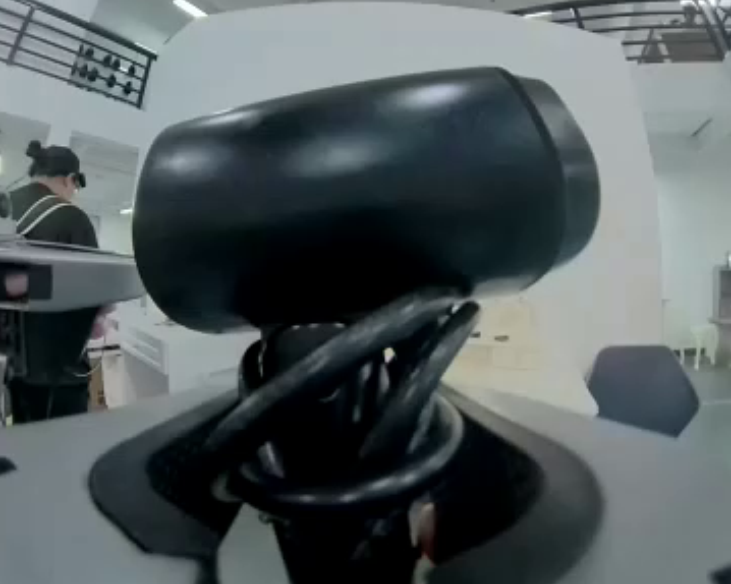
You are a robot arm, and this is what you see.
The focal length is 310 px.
How far does the camera sit from the barrel at (x=363, y=202), in inches? No need to be exact. Format: JSON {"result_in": 3}
How far does the camera sit from the spot at pixel (x=227, y=155), in inches? No need to be exact. Format: JSON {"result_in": 3}
How far does the camera sit from the spot at pixel (x=194, y=346), in inches? No need to be exact. Format: JSON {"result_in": 52}
How far does the camera sit from the spot at pixel (x=440, y=27), in inches? No need to be exact. Format: JSON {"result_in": 43}
How far does the camera sit from the spot at pixel (x=233, y=220), in inches? No need to be exact. Format: JSON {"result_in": 3}
How far does the camera sit from the spot at pixel (x=163, y=110), in inches? No need to be exact. Format: JSON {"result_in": 92}
From where this photo was taken, how far away is the spot at pixel (x=412, y=108), in inches? No need to be exact. Format: JSON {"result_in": 3}
From this vantage point, how far off is the spot at pixel (x=503, y=237), in inches? No need to be exact. Format: JSON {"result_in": 3}
